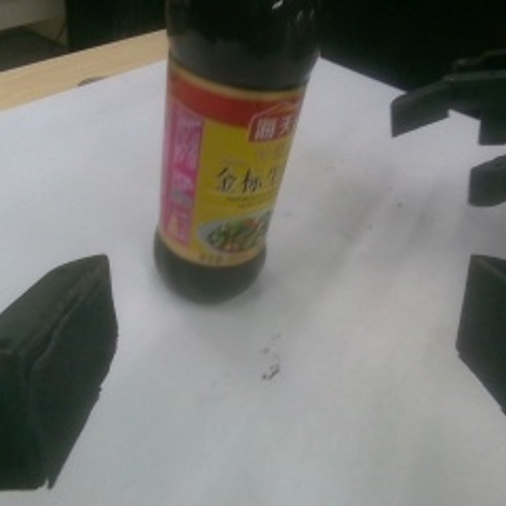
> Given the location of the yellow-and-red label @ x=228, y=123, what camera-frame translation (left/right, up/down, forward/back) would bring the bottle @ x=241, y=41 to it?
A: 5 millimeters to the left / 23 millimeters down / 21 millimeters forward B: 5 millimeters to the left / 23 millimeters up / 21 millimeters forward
A
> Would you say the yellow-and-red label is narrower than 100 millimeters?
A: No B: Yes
B
